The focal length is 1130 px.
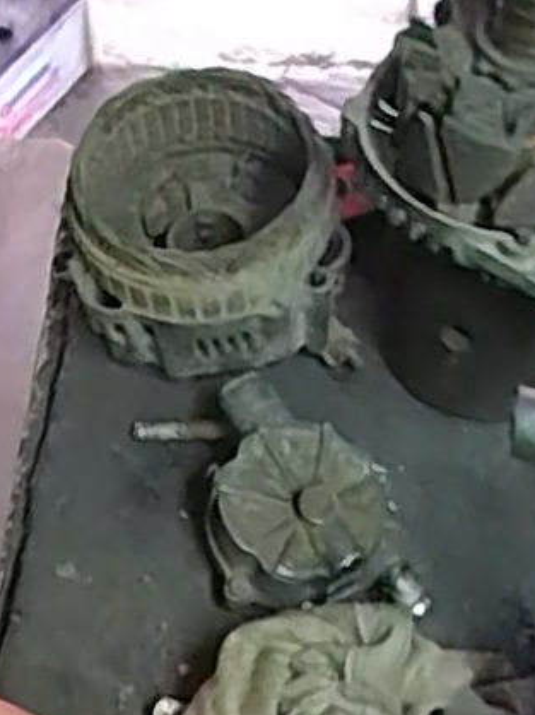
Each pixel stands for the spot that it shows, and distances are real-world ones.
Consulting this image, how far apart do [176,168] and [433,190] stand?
202 millimetres

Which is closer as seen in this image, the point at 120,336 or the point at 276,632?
the point at 276,632

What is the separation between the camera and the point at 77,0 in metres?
2.28

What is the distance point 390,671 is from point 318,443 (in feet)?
0.38

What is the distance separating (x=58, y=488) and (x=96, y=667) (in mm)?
101

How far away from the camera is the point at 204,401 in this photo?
60.7 cm

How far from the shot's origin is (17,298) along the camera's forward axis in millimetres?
1727

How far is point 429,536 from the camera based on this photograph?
0.56 metres

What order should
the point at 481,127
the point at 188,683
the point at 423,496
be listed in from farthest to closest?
the point at 423,496
the point at 188,683
the point at 481,127

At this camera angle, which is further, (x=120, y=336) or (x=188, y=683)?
(x=120, y=336)

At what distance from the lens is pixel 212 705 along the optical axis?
0.45 m

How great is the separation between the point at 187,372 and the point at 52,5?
6.016ft

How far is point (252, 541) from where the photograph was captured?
502 millimetres

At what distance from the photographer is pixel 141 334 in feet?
1.90

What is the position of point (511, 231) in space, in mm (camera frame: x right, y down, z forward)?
(98, -50, 454)

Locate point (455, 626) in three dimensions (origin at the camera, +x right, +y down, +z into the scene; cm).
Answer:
(8.9, 12.8, 52.9)

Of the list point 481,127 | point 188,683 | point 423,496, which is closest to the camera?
point 481,127

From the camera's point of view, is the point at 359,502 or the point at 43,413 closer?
the point at 359,502

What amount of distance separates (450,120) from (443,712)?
0.24 m

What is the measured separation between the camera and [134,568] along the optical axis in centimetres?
54.8

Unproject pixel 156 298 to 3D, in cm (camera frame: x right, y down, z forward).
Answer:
(-5.4, -2.8, 54.4)

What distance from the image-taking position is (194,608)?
0.54 metres

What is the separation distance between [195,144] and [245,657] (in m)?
0.28
